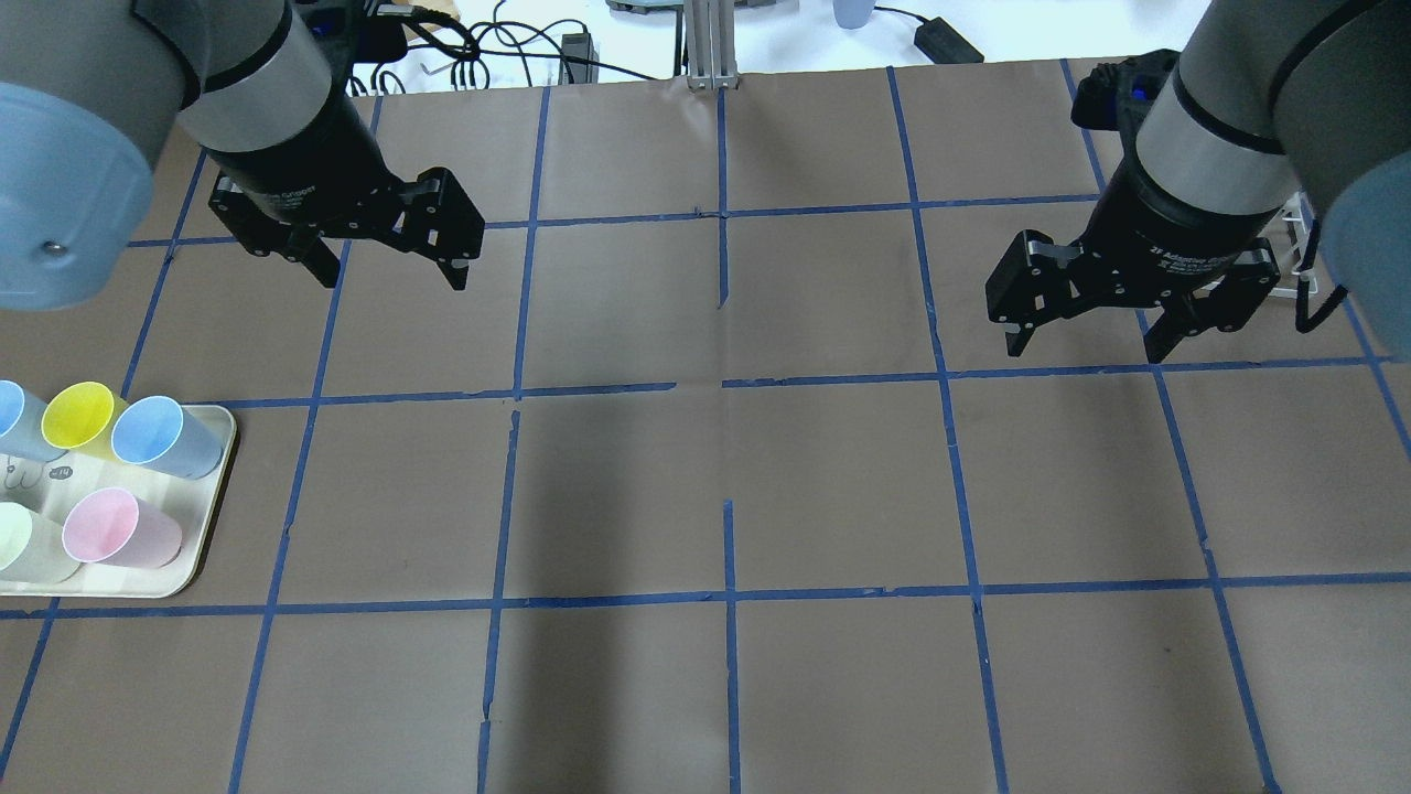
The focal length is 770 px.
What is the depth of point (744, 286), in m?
0.940
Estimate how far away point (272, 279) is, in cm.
98.4
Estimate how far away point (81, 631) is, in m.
0.805
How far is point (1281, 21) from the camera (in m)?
0.272
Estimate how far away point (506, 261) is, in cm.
97.1
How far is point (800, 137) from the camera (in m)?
1.032
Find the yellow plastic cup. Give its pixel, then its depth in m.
(79, 415), 0.858 m
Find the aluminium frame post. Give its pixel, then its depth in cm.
(711, 24), 97.3 cm
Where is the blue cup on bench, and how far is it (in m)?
(851, 14), 1.190 m
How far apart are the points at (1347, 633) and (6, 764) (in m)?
1.310
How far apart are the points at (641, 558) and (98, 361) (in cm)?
72.8
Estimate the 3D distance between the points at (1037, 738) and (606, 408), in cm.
54.5
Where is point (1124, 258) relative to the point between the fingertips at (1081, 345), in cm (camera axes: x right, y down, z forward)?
-3.7, -3.7, -12.3
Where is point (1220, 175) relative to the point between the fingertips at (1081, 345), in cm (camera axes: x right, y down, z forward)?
-2.9, -6.2, -18.7
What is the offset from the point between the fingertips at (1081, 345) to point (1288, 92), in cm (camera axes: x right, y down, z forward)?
-5.3, -7.1, -25.8
